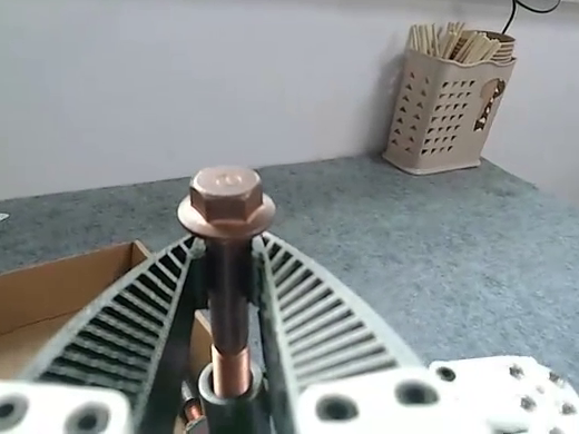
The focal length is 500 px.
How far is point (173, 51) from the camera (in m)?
0.504
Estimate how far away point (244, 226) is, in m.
0.109
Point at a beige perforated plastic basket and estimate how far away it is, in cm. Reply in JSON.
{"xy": [449, 99], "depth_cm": 63.0}
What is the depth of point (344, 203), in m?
0.578
